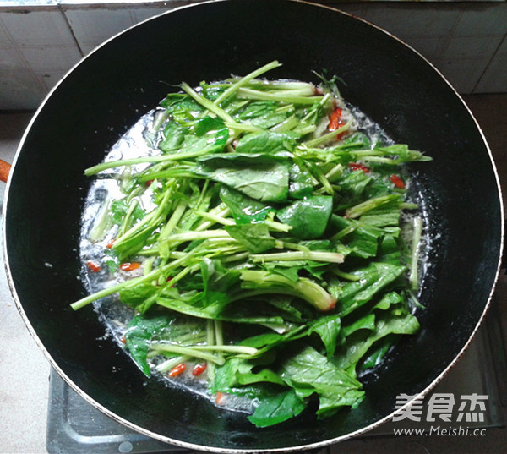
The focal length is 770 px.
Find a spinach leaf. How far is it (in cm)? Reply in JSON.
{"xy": [248, 174], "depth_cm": 49.6}
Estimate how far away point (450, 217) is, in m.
0.56
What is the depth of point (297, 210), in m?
0.48
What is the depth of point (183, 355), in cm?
51.6
